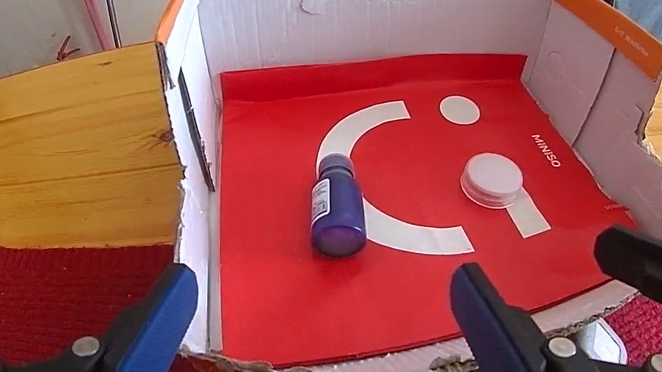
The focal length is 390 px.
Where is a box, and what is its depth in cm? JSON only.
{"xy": [592, 69], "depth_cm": 22.8}
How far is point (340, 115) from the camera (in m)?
0.280
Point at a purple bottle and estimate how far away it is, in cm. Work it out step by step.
Position in the image: (338, 204)
Edges: (311, 205), (363, 205)
Span in the image = 363 - 311 = 52 px
Actual span ~ 2.6 cm
Distance from the camera = focal length * actual span / span in the image = 390 * 2.6 / 52 = 19.5 cm
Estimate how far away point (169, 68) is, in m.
0.147
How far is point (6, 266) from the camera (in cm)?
18.6
